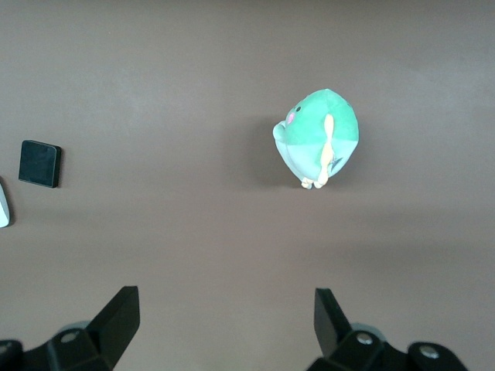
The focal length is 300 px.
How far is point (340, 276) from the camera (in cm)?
60.8
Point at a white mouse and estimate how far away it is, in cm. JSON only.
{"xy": [4, 208], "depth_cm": 60.7}
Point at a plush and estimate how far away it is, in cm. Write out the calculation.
Position in the image: (317, 138)
Edges: (291, 110), (345, 164)
Span in the image = sqrt((345 - 291)^2 + (164 - 110)^2) = 76 px
True span ≈ 10.9 cm
Distance from the camera = focal length * true span / span in the image = 300 * 10.9 / 76 = 43.0 cm
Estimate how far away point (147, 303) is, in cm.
63.7
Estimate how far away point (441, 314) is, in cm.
60.8
